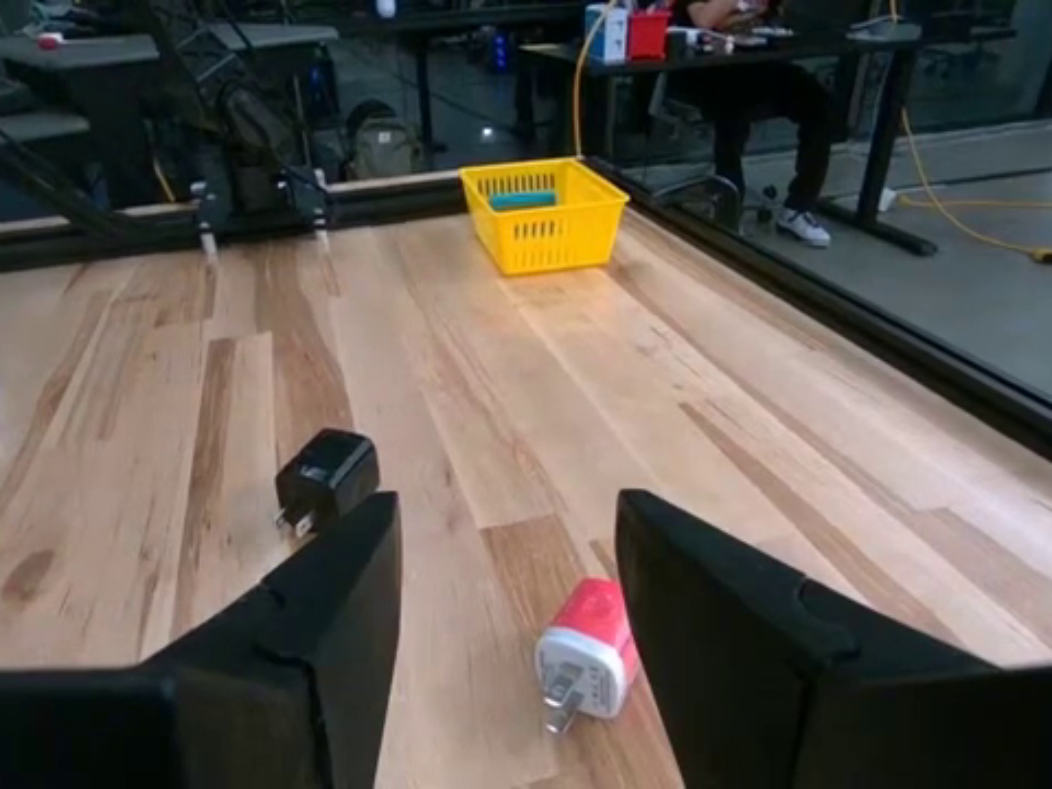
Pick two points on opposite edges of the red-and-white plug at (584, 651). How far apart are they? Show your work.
Actual size ≈ 4.0 cm
Edge pixels: (574, 590), (596, 715)
Apparent size = √((596 - 574)² + (715 - 590)²) = 127 px
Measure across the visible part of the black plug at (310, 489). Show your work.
Actual size ≈ 5.5 cm
Edge pixels: (276, 517), (371, 442)
Apparent size = √((371 - 276)² + (517 - 442)²) = 121 px
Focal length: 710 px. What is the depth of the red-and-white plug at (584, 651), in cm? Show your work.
Depth = focal length · actual size / apparent size = 710 · 4.0 / 127 = 22.4 cm
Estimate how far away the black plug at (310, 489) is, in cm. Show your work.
Depth = focal length · actual size / apparent size = 710 · 5.5 / 121 = 32.3 cm
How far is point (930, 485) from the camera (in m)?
0.329
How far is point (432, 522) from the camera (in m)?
0.331
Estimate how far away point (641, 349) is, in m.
0.469
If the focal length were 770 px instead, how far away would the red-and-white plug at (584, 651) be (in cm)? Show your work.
Depth = focal length · actual size / apparent size = 770 · 4.0 / 127 = 24.3 cm
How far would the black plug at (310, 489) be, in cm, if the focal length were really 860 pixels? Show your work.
Depth = focal length · actual size / apparent size = 860 · 5.5 / 121 = 39.1 cm
